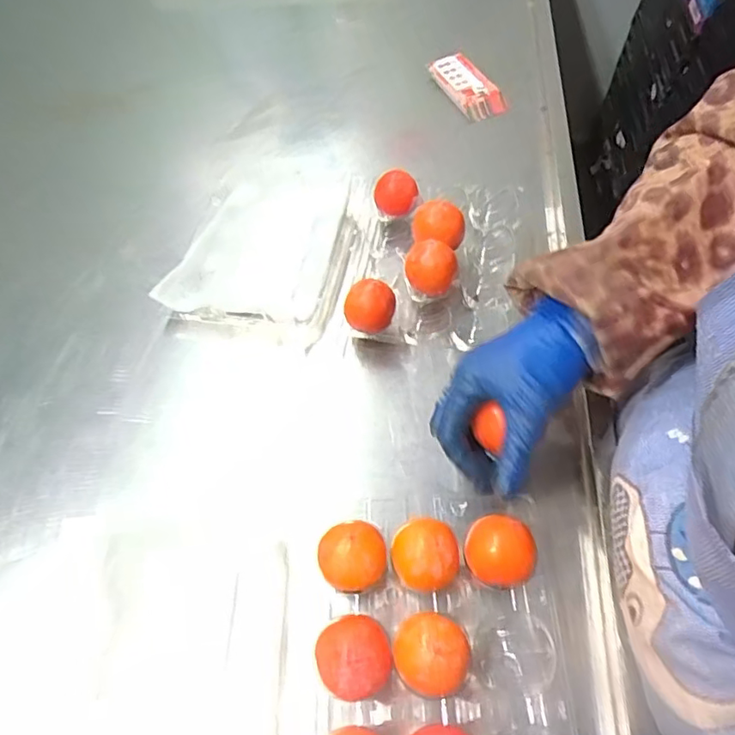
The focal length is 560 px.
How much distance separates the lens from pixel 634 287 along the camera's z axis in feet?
1.047

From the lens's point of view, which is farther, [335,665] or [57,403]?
[57,403]

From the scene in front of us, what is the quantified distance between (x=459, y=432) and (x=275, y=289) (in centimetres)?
26.5

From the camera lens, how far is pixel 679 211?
1.045 ft

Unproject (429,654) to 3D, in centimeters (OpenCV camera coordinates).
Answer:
(3.5, 16.3, 31.9)

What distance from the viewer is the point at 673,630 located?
0.278 meters

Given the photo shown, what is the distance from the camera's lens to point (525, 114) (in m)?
0.661

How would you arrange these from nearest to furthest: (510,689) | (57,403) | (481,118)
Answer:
(510,689) → (57,403) → (481,118)

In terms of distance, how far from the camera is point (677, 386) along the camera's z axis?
35.0cm

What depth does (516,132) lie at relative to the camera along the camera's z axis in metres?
0.671

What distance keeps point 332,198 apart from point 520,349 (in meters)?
0.320

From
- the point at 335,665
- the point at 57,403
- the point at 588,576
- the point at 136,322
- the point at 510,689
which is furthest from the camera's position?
the point at 136,322

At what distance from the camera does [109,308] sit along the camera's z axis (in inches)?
20.74

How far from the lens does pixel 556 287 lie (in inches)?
12.91

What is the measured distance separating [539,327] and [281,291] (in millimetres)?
275

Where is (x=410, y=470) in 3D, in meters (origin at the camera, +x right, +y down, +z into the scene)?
(0.033, 0.079, 0.437)

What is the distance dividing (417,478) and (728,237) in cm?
25.6

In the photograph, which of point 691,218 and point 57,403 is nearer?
point 691,218

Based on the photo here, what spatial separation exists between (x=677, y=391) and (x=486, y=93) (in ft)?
1.525

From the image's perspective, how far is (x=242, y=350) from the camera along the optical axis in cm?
50.2

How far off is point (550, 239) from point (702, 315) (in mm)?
319

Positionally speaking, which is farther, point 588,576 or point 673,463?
point 588,576

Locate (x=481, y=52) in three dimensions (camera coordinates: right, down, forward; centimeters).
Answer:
(16.5, -45.6, 81.7)
